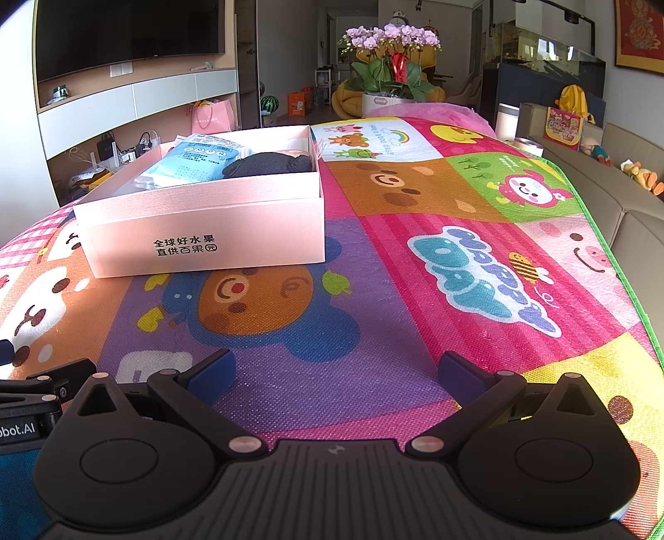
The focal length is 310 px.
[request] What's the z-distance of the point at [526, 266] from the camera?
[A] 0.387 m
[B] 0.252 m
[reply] [B] 0.252 m
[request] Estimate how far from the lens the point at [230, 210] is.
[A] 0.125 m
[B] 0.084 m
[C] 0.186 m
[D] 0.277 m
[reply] [C] 0.186 m
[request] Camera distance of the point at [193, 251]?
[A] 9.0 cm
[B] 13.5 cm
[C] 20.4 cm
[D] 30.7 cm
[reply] [C] 20.4 cm
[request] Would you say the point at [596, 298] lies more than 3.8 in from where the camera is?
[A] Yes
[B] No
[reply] [A] Yes
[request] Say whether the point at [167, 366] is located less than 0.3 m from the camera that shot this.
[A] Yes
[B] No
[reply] [A] Yes
